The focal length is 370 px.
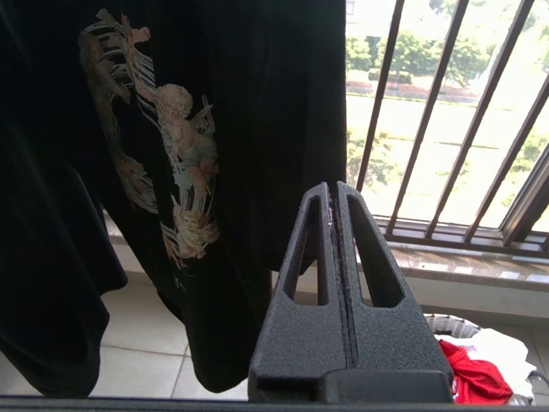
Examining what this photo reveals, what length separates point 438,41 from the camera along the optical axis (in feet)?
2.680

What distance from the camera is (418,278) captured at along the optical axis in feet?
3.925

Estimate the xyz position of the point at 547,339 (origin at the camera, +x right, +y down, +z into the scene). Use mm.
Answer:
(994, 485, 1278)

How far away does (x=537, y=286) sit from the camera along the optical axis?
1.144 m

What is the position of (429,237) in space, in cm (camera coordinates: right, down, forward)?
(50.9, 10.4, 119.4)

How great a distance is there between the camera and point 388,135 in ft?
3.299

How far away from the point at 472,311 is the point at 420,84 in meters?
0.868

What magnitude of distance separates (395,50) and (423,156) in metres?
0.326

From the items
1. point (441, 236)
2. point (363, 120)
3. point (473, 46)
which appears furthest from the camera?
point (441, 236)

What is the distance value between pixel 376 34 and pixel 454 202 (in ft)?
1.972

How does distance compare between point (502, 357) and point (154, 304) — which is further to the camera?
point (154, 304)

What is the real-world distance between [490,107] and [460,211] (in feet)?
1.230

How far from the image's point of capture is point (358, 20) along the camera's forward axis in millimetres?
818

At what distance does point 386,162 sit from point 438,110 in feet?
0.672

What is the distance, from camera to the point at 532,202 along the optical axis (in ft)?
3.524

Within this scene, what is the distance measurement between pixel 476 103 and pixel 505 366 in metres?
0.645

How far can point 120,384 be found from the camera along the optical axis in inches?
46.97

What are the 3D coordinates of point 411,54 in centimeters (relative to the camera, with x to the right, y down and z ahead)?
(31.7, -35.1, 84.6)

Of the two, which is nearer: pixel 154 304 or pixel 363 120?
pixel 363 120

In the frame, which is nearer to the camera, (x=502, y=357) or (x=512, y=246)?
(x=502, y=357)

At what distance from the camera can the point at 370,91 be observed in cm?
92.5

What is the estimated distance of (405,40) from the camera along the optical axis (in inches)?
32.60

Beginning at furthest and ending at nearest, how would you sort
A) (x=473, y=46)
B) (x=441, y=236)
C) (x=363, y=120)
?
(x=441, y=236) → (x=363, y=120) → (x=473, y=46)
